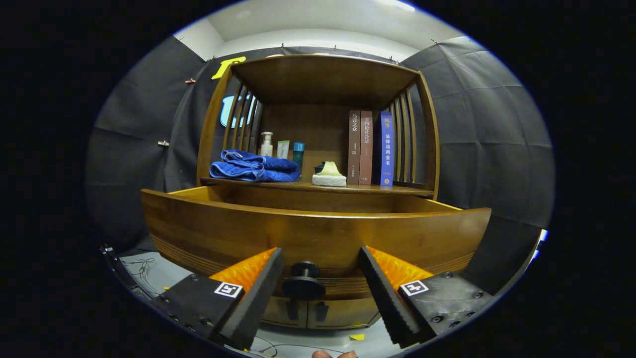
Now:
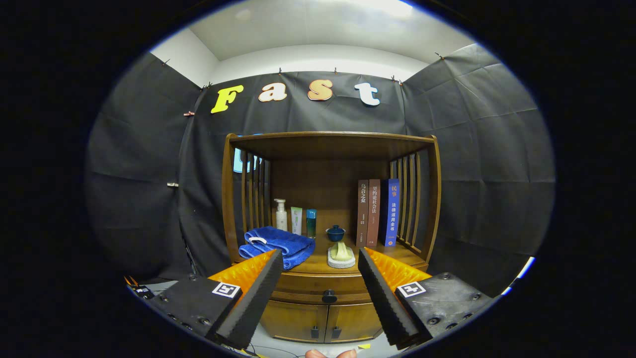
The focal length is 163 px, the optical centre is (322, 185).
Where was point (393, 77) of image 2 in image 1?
[390, 57]
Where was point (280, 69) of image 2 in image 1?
[282, 44]
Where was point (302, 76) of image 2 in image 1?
[302, 50]
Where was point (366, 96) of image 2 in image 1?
hidden
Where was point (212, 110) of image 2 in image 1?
[213, 77]
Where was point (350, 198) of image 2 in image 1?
[341, 138]
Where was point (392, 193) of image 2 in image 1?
[385, 125]
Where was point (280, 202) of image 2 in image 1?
[267, 134]
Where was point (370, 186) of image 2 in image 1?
[362, 116]
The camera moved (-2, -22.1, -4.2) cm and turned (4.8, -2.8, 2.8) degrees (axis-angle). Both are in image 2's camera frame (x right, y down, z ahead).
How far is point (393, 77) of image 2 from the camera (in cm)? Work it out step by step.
Same point in image 1: (390, 57)
Lens distortion: too large to triangulate
Depth ≈ 117.8 cm
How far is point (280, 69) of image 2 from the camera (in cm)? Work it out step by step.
Same point in image 1: (282, 44)
Lens distortion: too large to triangulate
Depth ≈ 109.5 cm
